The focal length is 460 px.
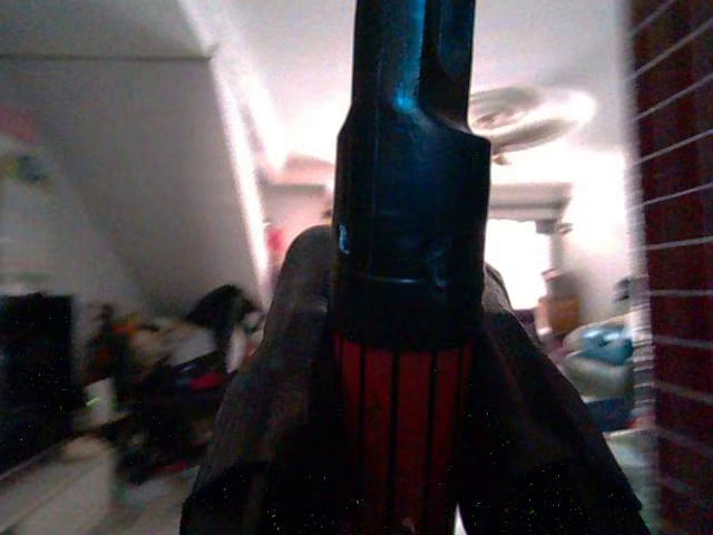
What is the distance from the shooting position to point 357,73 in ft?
0.207

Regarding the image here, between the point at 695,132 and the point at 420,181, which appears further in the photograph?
the point at 695,132

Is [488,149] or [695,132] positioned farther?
[695,132]

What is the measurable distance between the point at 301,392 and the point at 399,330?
0.049 feet

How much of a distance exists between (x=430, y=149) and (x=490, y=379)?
31mm

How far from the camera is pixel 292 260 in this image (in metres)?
0.082

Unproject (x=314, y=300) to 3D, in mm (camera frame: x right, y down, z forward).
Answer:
(-7, 5, 69)

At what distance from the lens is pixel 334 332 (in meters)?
0.064

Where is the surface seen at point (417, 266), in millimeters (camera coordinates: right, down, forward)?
(7, 0, 57)

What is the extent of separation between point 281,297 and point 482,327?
0.031 m

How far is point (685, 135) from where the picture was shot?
498mm

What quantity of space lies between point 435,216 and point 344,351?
0.022 metres

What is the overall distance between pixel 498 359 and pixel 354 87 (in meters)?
0.043

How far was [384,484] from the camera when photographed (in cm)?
6.3

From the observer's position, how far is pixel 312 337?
6.3 cm

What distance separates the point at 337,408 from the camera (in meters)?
0.063

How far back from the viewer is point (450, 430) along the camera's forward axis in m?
0.062

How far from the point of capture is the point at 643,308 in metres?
0.568

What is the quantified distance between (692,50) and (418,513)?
0.611m

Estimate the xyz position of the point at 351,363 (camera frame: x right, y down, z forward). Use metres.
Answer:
(-0.001, 0.013, 0.062)
